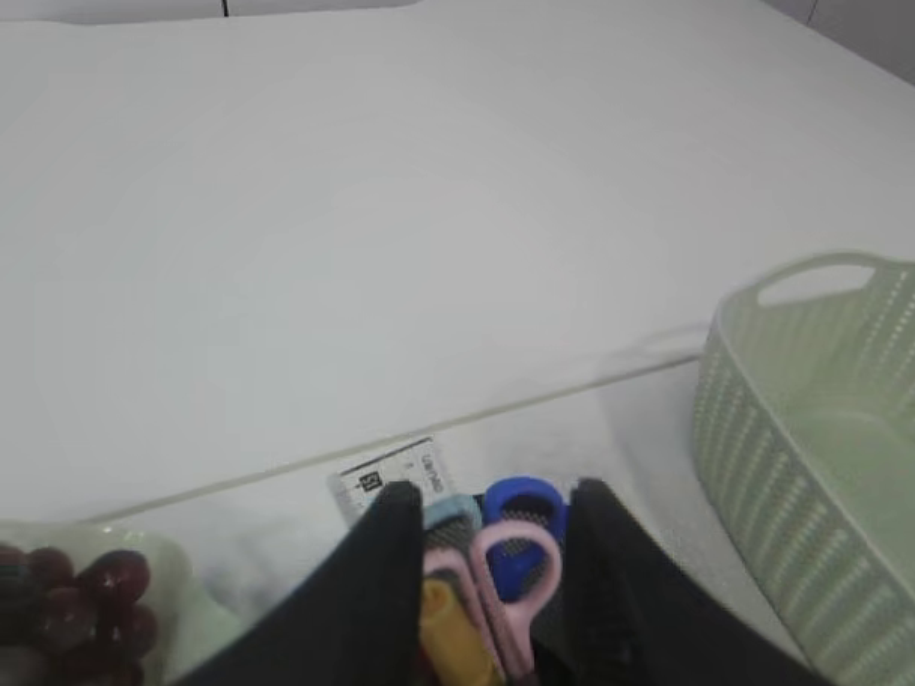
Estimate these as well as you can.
the yellow glue stick at (x=452, y=647) relative to gripper ... Left by 0.4 inches, then down by 2.7 inches, then forward by 1.9 inches
Image-frame vertical shift to point the jaws at the scissor handles at (x=521, y=560) ... Down
fingertips to the scissor handles at (x=521, y=560) along approach axis ... 3.4 inches
sideways alignment to the scissor handles at (x=521, y=560) ... Right by 0.4 inches
